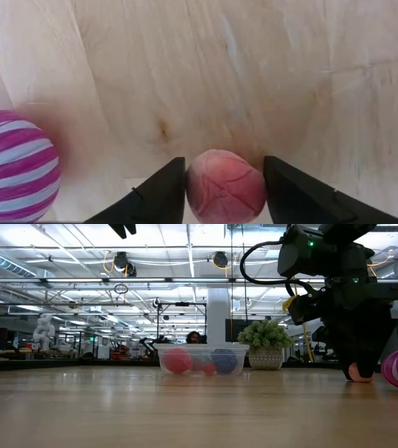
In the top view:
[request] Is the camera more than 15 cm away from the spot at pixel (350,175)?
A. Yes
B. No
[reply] B. No
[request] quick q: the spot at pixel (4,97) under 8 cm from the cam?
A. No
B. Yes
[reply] A. No
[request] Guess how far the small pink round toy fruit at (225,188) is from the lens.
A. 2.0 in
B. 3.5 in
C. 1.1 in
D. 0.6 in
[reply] B. 3.5 in
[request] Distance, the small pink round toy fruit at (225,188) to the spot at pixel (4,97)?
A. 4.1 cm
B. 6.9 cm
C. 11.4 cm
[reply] C. 11.4 cm
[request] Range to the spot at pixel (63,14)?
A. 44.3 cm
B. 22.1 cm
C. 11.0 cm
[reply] C. 11.0 cm
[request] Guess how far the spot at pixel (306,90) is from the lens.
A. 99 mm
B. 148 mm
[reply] A. 99 mm
